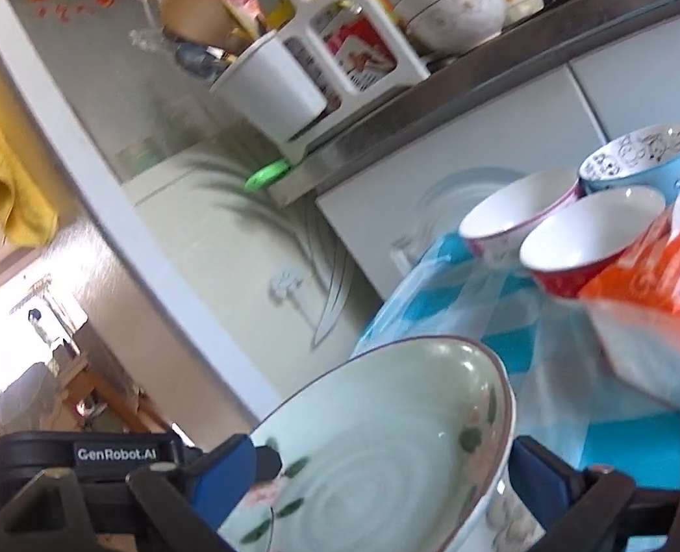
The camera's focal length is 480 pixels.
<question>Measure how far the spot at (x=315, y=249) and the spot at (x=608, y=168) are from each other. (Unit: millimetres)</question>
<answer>454 mm</answer>
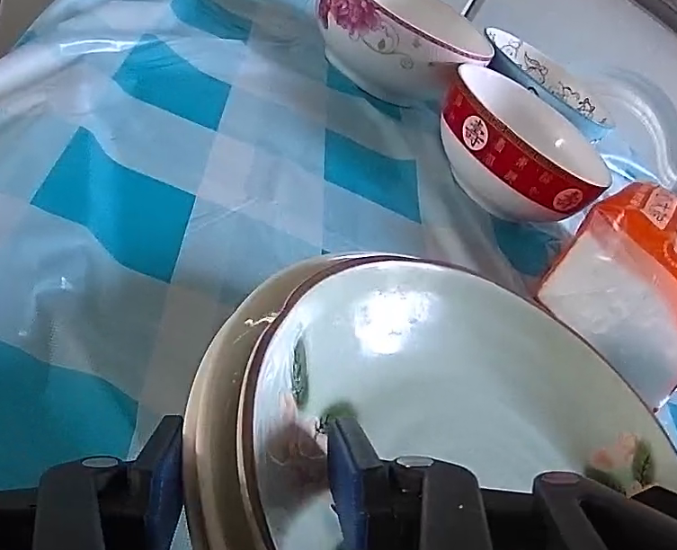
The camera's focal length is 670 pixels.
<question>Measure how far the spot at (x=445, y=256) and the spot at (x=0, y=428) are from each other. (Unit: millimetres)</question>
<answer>213 mm</answer>
